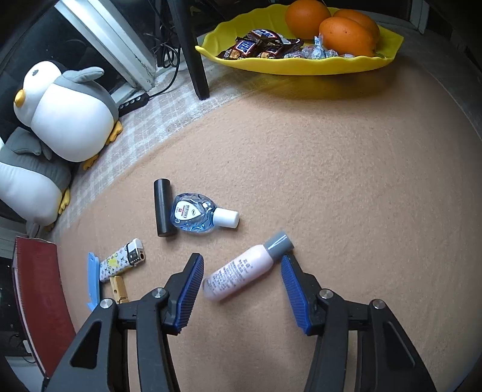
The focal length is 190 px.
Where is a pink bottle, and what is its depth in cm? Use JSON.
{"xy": [241, 271], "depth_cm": 11.7}
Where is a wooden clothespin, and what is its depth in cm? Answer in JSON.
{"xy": [119, 289], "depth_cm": 15.1}
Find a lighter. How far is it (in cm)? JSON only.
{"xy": [122, 262], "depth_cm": 15.4}
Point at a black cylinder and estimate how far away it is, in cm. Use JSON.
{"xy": [164, 208], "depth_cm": 15.1}
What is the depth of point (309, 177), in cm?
14.1
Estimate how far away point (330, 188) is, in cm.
13.5
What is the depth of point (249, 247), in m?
0.140
